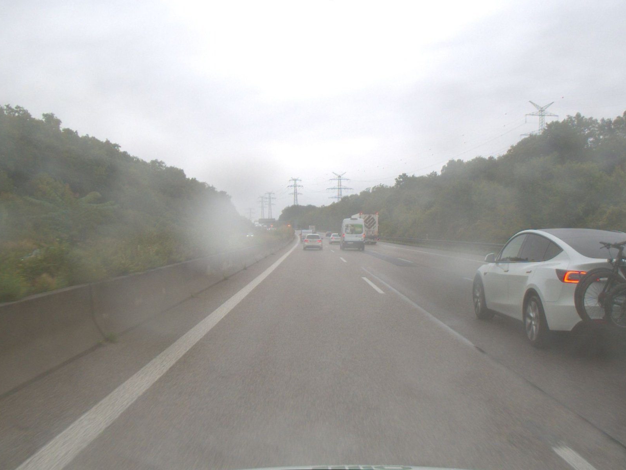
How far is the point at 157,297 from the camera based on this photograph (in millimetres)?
12089

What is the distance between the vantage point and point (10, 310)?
6359 millimetres

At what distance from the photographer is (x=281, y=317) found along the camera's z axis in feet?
37.6

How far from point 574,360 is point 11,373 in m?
5.82

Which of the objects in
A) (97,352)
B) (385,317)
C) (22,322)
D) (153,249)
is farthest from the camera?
(153,249)

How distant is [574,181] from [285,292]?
92.2ft

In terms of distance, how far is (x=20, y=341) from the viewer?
6.41m

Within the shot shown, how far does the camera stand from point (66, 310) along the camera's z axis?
7658 millimetres

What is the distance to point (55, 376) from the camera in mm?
6729

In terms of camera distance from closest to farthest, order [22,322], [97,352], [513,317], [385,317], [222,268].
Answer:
1. [22,322]
2. [97,352]
3. [513,317]
4. [385,317]
5. [222,268]

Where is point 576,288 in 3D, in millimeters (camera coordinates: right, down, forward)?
(3095, 602, 7337)

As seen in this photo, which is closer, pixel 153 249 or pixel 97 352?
pixel 97 352

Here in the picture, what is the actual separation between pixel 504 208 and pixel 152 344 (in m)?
56.8

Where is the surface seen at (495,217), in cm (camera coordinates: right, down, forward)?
(2006, -177, 6897)

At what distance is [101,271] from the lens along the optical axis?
937cm

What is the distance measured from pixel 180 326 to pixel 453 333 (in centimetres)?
444

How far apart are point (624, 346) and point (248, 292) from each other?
36.6ft

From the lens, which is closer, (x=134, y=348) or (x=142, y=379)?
(x=142, y=379)

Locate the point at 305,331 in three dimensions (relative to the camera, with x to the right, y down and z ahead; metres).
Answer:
(-0.11, 1.45, 10.00)

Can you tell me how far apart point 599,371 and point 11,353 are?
6.10 m

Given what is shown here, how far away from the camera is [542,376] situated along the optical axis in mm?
6798

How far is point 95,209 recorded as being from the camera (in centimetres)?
1342
